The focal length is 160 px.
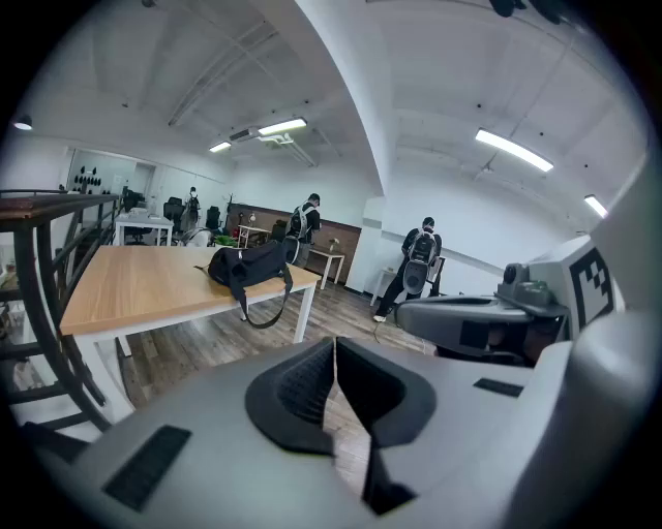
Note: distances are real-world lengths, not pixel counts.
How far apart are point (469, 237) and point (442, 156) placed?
5.363 feet

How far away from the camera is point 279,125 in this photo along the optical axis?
2267mm

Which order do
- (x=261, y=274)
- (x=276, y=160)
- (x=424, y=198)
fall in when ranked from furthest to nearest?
(x=276, y=160), (x=424, y=198), (x=261, y=274)

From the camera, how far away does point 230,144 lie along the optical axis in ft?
10.138

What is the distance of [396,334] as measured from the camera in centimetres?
200.3

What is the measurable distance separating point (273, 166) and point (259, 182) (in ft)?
2.204

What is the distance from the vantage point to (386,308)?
7.471 ft

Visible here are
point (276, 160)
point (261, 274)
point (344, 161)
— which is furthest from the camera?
point (276, 160)

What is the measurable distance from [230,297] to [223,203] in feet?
20.348

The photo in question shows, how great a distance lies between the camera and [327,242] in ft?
11.972

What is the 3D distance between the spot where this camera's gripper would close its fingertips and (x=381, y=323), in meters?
2.406

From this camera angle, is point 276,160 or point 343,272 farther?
point 276,160

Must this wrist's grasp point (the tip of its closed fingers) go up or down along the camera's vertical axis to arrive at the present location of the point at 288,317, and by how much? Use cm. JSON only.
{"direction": "down", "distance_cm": 60.4}

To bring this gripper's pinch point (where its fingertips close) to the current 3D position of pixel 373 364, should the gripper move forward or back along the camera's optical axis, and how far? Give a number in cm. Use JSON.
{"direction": "back", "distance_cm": 4.0}

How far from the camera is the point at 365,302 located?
296.1 centimetres

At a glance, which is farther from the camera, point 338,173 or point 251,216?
point 251,216

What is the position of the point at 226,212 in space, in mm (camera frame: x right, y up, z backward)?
(-3805, 1789, -4859)

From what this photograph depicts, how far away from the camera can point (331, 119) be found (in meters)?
2.250

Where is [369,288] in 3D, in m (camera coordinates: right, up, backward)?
(0.803, -0.572, -3.241)

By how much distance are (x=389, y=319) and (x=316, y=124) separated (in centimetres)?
382.0

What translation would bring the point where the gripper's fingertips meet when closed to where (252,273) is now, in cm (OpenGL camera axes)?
(-34.4, 0.5, -51.3)

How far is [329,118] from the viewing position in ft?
7.310

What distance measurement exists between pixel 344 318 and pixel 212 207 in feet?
18.578

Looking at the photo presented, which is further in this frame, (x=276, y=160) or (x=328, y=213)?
(x=276, y=160)

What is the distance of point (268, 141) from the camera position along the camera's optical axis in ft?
9.637

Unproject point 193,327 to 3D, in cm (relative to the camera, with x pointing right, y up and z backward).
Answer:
(-122.9, -58.2, -106.5)

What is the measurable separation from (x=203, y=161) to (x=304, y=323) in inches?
244.88
